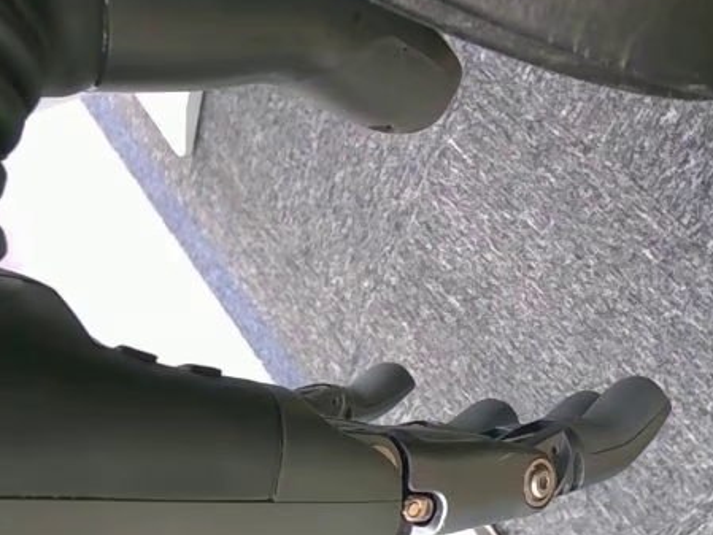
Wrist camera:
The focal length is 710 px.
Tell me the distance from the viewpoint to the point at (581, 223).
0.515 meters
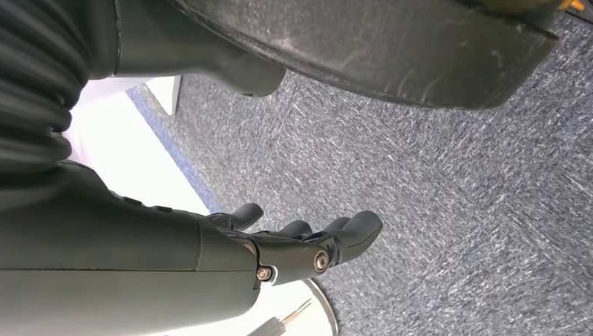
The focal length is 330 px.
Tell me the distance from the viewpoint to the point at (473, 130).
0.408 meters
